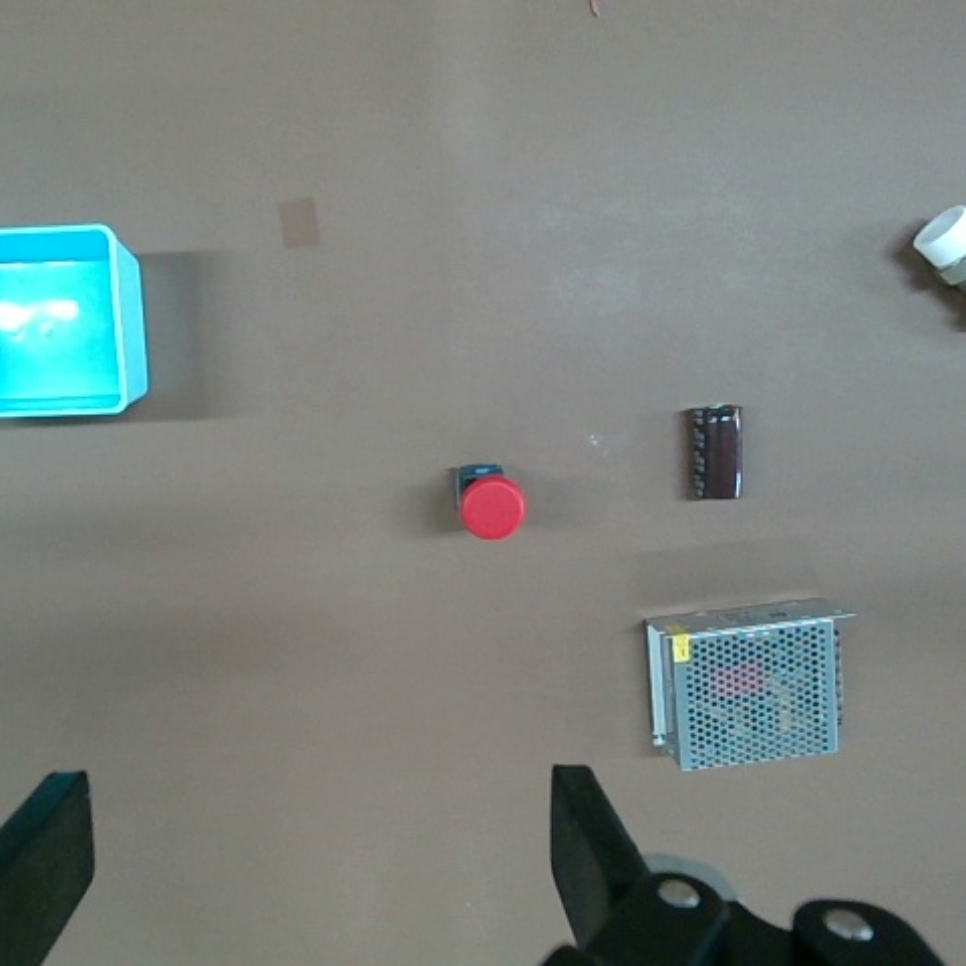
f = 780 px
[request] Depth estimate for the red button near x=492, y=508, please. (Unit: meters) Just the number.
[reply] 0.466
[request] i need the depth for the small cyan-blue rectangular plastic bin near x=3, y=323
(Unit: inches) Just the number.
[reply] 20.4
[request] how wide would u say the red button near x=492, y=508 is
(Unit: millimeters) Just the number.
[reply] 39
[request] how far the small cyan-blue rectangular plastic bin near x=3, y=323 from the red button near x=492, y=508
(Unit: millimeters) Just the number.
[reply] 346
